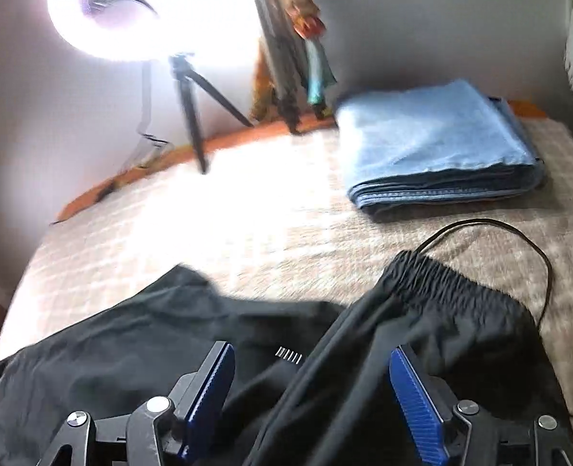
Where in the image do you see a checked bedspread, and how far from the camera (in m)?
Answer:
x=258, y=233, 0.327 metres
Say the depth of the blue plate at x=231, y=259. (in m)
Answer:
No blue plate visible.
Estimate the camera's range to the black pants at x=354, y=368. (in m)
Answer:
0.175
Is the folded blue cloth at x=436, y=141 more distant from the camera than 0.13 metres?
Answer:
Yep.
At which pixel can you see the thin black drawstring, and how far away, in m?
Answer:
x=549, y=275, 0.191 metres
